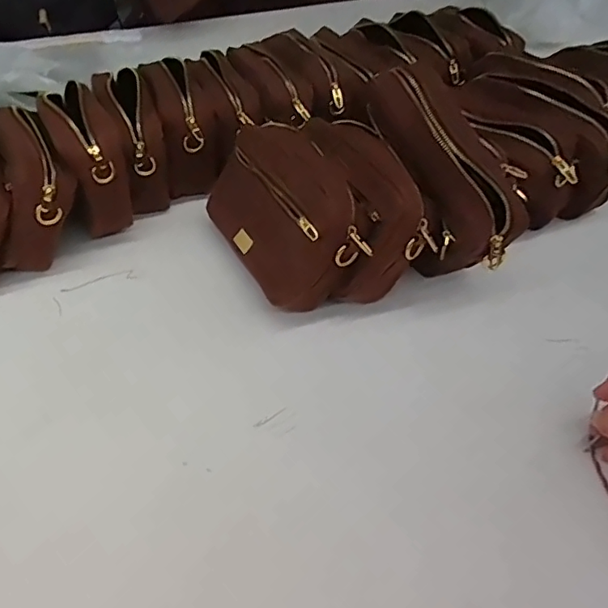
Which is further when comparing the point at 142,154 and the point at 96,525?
the point at 142,154

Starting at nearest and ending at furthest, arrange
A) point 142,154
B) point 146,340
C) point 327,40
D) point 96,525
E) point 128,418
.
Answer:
point 96,525, point 128,418, point 146,340, point 142,154, point 327,40

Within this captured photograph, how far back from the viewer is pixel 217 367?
19.20 inches

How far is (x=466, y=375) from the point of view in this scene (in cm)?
49.1

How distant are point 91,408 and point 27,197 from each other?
21.1 centimetres

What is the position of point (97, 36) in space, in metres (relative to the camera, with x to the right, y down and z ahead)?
(-0.424, -0.550, 1.052)

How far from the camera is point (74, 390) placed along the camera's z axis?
0.472 meters

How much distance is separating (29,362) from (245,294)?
0.207 metres

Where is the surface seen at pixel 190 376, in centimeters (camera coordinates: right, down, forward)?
(-10.0, 6.4, 48.4)

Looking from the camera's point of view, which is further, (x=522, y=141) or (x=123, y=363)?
(x=522, y=141)

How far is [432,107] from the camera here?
1.593 feet

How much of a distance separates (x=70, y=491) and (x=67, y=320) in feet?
0.561

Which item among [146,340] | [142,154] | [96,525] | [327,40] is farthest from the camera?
[327,40]

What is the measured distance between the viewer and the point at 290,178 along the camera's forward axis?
48.9 cm

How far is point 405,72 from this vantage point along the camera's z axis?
49.5 centimetres

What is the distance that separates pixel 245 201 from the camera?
53.8 centimetres

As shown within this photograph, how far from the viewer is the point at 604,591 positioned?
0.373 m

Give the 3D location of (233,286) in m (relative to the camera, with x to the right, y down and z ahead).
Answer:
(-0.070, -0.017, 0.540)

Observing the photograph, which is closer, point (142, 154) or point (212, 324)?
point (212, 324)

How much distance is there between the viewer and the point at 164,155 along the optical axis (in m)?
0.601

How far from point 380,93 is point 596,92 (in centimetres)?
28.3

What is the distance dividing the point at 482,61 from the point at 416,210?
1.246 ft

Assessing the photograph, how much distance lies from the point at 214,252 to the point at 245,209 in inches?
2.36
